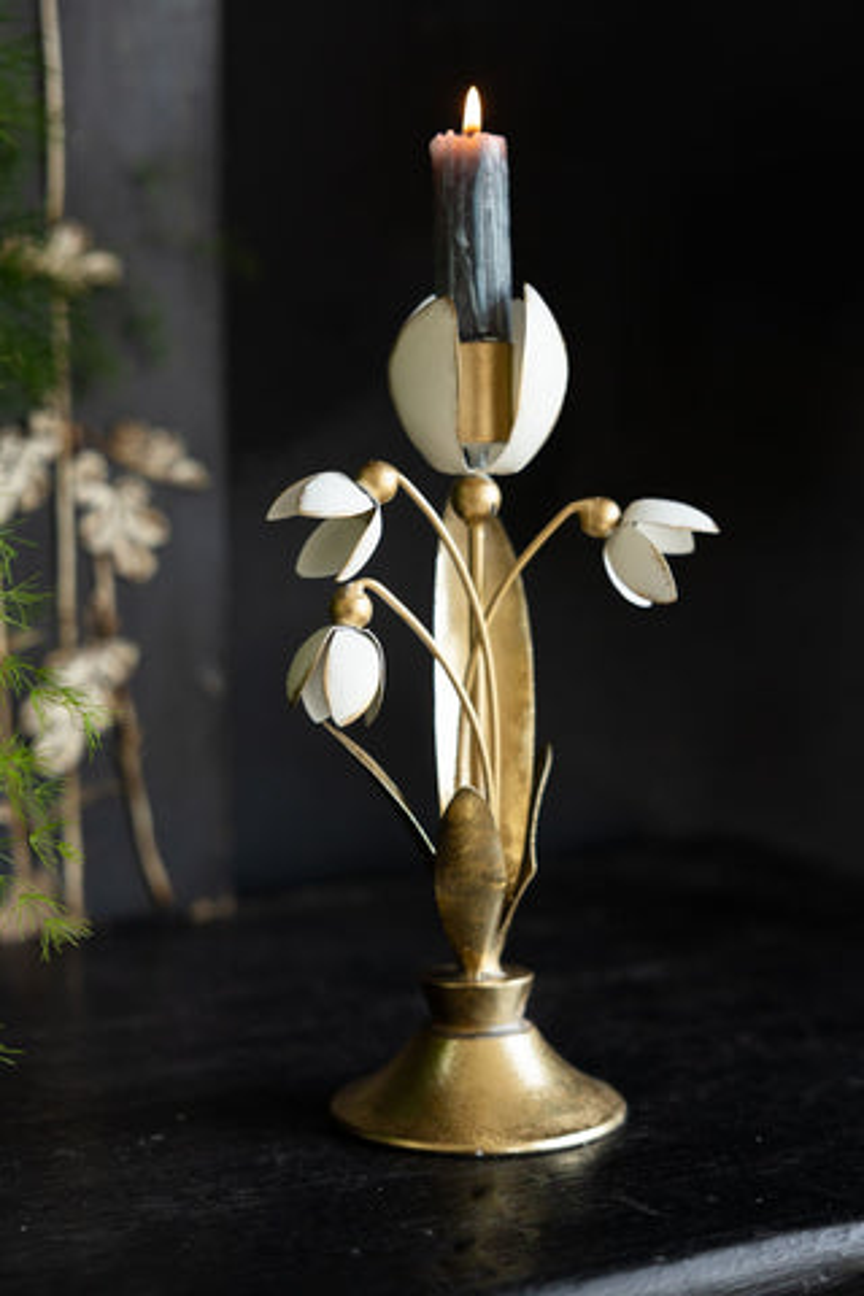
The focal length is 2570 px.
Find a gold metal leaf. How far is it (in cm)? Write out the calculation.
Pixel: (506, 681)
Edge pixels: (449, 508), (511, 895)
Span in pixels = sqrt((511 - 449)**2 + (895 - 508)**2) = 392 px
Real span ~ 11.8 cm
Depth = focal length * real span / span in pixels = 2570 * 11.8 / 392 = 77.4 cm
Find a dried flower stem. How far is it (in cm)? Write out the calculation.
Pixel: (130, 749)
Edge pixels: (98, 557), (160, 905)
Span in pixels = sqrt((160 - 98)**2 + (905 - 557)**2) = 353 px
Real span ~ 14.6 cm
Depth = focal length * real span / span in pixels = 2570 * 14.6 / 353 = 106.3 cm
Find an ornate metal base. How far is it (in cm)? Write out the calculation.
Pixel: (479, 1081)
Edge pixels: (346, 1086), (622, 1100)
Span in pixels = sqrt((622 - 346)**2 + (1100 - 1086)**2) = 276 px
Real span ~ 8.1 cm
Depth = focal length * real span / span in pixels = 2570 * 8.1 / 276 = 75.4 cm
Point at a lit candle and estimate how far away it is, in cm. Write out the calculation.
Pixel: (473, 225)
Edge pixels: (471, 87), (481, 338)
Span in pixels = sqrt((481 - 471)**2 + (338 - 87)**2) = 251 px
Real span ~ 7.3 cm
Depth = focal length * real span / span in pixels = 2570 * 7.3 / 251 = 74.7 cm
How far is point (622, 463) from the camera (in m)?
1.277
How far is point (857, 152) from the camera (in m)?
1.203
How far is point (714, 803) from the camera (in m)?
1.312
